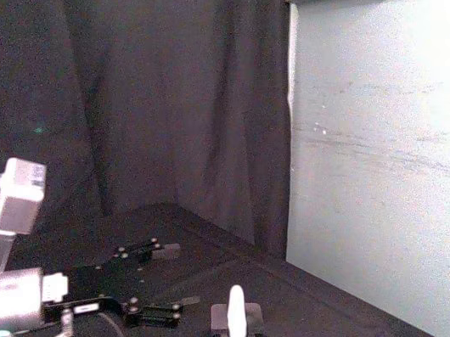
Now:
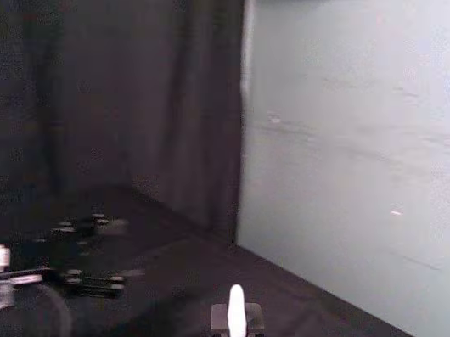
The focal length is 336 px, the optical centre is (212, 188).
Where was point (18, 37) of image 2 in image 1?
[70, 66]
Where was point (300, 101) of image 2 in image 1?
[351, 111]
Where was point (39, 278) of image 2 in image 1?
[99, 306]
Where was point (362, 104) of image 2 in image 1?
[421, 111]
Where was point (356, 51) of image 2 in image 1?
[412, 55]
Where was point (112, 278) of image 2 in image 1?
[173, 306]
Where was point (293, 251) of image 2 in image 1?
[347, 268]
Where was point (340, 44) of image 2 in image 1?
[394, 49]
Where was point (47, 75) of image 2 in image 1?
[96, 100]
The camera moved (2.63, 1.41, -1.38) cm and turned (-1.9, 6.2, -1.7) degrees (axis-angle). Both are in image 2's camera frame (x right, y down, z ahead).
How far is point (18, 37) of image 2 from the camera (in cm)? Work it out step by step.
In image 1: (70, 66)
Lens distortion: small
Without the rotation = (70, 66) rotated by (1.9, -6.2, 1.7) degrees = (27, 41)
Shift in x = 27 - 18 = 9 px, too small to triangulate
Estimated depth ≈ 62.9 cm
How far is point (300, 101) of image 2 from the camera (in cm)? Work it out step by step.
In image 1: (351, 111)
Lens distortion: small
Without the rotation = (351, 111) rotated by (1.9, -6.2, 1.7) degrees = (313, 106)
Shift in x = 313 - 300 = 13 px
Pixels from centre = 313 - 212 = 101 px
Depth = (focal length * move right - pixels from centre * move ahead) / shift = (336 * 2.63 - 101 * (-1.38)) / 13 = (883.68 - (-139.38)) / 13 = 1023.06 / 13 = 78.7 cm
